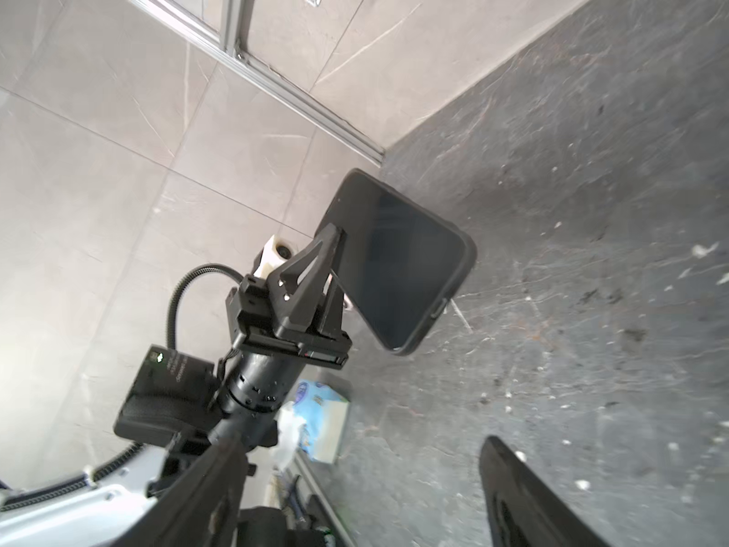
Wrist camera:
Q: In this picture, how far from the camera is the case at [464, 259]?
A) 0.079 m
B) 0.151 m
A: B)
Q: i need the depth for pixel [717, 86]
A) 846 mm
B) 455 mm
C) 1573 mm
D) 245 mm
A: D)
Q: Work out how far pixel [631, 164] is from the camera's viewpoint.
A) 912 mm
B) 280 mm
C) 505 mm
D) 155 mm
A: B)
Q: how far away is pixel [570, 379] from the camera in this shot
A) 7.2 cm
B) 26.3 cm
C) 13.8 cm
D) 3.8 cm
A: B)
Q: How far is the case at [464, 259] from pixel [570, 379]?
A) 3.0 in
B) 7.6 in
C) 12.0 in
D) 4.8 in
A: B)
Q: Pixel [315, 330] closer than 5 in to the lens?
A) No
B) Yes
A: A)
